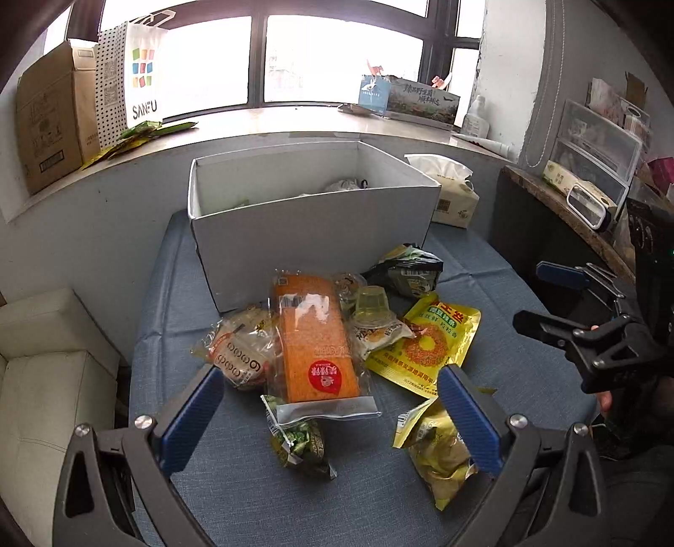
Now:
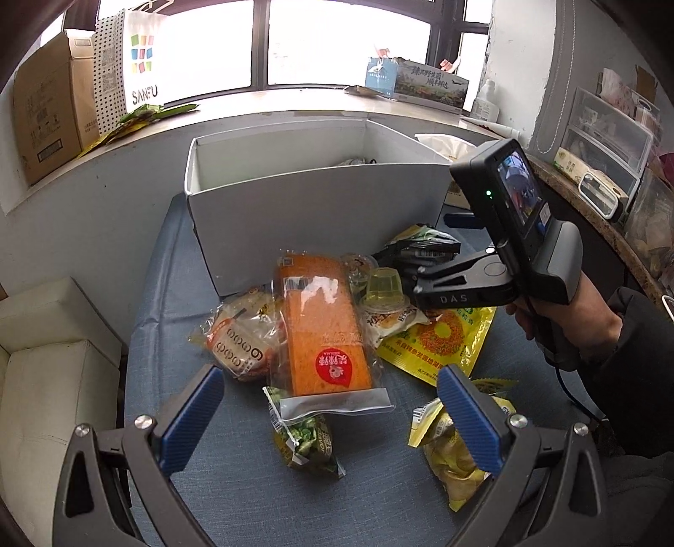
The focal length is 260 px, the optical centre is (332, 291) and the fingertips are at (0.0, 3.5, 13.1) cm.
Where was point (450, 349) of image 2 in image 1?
[434, 360]
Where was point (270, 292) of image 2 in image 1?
[266, 309]
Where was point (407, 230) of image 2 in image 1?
[394, 250]
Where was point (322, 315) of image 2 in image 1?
[314, 330]
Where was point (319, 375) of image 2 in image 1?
[311, 384]
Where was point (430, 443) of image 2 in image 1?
[414, 445]
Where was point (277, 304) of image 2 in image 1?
[273, 320]
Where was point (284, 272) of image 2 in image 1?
[280, 291]
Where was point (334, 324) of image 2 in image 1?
[325, 338]
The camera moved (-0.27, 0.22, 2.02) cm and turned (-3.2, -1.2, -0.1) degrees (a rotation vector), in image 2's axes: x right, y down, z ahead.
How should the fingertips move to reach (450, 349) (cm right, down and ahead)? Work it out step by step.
Match in image 1: (434, 360)
Lens distortion: too large to triangulate
Depth ≈ 21.4 cm
Right of the camera ≈ 10.7 cm
Down from the camera ≈ 5.2 cm
Offset = (right, down, depth) - fingertips = (10.7, 5.2, 21.4) - (0.0, 3.5, 13.1) = (10.7, 1.7, 8.3) cm
Between the fingers? no
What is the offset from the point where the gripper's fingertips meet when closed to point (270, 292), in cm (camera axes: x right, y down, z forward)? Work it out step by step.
Match in image 1: (266, 309)
Lens distortion: small
With the camera's turn undone = (266, 309) rotated by (3.2, 1.2, 0.1) degrees = (272, 294)
Parallax in x = 272 - 270 = 2 px, too small to triangulate
Depth ≈ 22.2 cm
Right of the camera = (x - centre x) · depth / focal length = (270 - 332) · 22.2 / 260 = -5.3 cm
Down from the camera = (y - centre y) · depth / focal length = (292 - 291) · 22.2 / 260 = 0.1 cm
Offset = (right, down, depth) - fingertips = (-5.3, 0.1, 22.2) - (0.0, 3.5, 13.1) = (-5.3, -3.4, 9.1) cm
Between the fingers? no
